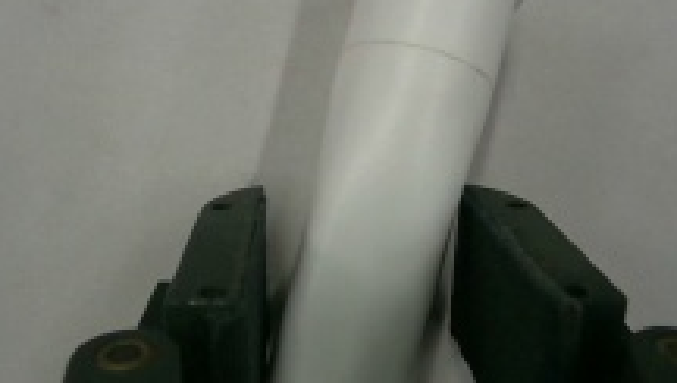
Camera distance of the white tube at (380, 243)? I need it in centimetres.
around 9.3 centimetres
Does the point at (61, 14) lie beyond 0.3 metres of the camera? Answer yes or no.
no
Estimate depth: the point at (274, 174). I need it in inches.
around 4.5 inches
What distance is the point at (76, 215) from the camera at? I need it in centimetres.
around 11.1 centimetres
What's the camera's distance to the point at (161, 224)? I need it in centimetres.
around 11.2 centimetres
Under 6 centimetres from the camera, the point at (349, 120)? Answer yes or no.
no
